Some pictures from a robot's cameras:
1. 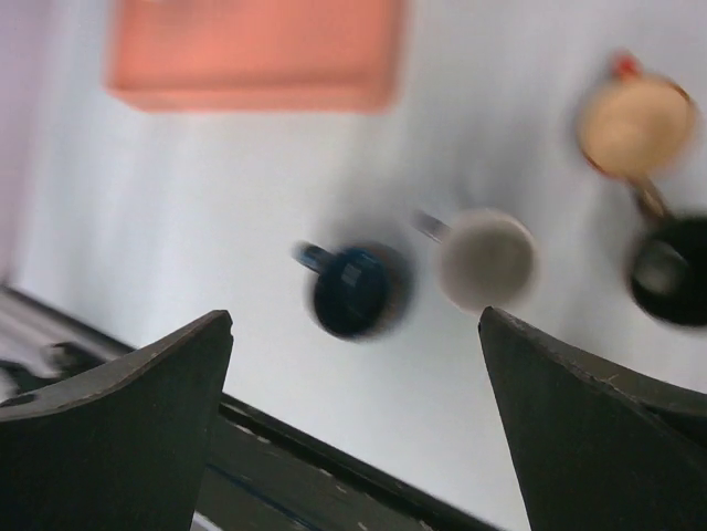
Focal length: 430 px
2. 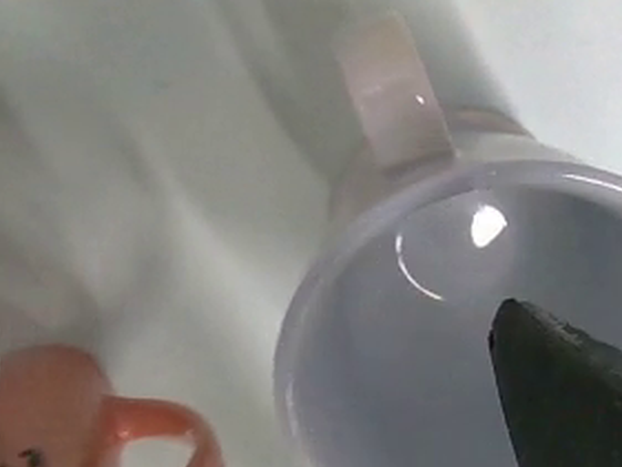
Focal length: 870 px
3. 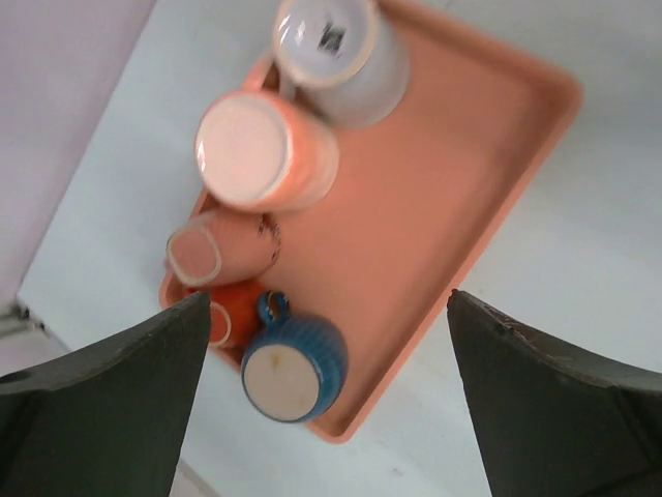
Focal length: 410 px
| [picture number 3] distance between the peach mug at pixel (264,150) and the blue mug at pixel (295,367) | 158 mm |
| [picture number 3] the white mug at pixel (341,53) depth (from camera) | 240 mm |
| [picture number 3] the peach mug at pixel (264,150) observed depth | 263 mm |
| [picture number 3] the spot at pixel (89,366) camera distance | 82 mm |
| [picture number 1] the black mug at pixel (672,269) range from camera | 274 mm |
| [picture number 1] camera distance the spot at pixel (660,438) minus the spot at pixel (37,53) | -537 mm |
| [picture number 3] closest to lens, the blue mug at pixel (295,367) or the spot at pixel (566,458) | the spot at pixel (566,458) |
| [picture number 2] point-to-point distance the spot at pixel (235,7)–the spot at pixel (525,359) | 134 mm |
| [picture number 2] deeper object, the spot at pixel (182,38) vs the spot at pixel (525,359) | the spot at pixel (182,38) |
